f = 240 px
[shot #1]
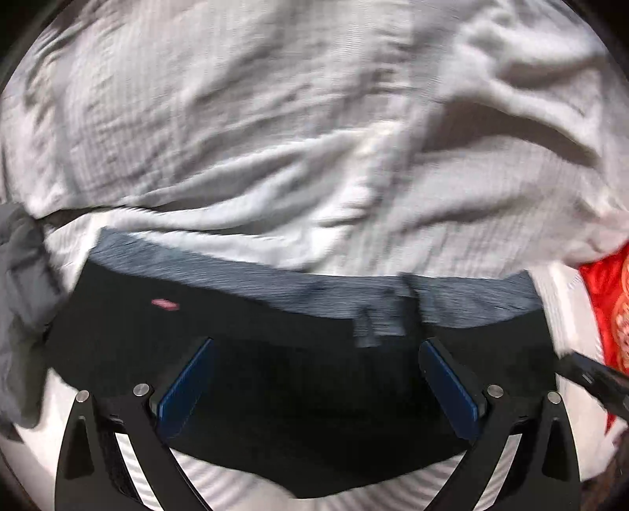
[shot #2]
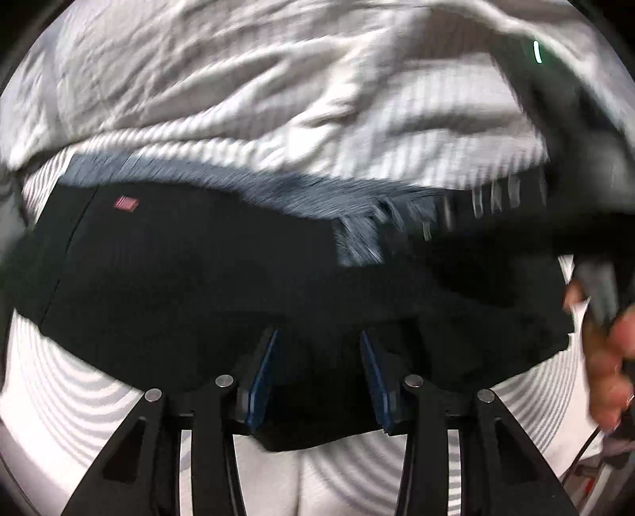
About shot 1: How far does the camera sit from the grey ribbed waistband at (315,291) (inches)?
8.7 in
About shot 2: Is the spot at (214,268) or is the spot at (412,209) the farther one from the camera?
the spot at (412,209)
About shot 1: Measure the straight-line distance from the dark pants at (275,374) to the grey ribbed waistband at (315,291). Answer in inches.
3.3 in
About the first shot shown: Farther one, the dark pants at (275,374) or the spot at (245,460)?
the dark pants at (275,374)
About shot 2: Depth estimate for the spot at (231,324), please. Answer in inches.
5.4 in
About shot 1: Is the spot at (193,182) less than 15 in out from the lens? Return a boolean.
true
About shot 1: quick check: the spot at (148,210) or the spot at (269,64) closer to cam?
the spot at (269,64)
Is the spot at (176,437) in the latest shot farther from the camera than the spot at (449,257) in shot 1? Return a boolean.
false
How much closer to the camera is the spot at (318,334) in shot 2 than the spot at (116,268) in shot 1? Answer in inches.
2.2 in
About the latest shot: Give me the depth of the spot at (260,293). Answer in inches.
5.8 in
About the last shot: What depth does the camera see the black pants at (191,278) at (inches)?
5.7 in
